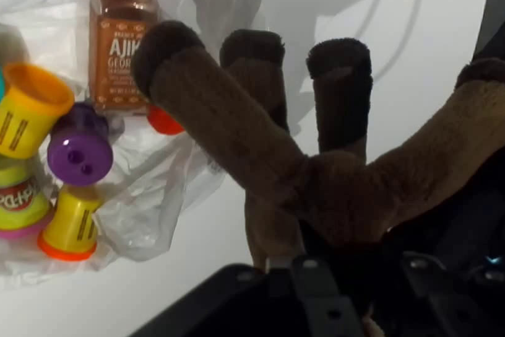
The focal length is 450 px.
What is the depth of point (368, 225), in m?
0.145
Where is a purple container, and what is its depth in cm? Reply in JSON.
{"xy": [80, 150], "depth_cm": 33.0}
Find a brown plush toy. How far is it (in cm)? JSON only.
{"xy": [344, 194], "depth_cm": 14.4}
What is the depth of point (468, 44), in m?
0.534
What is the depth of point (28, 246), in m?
0.388
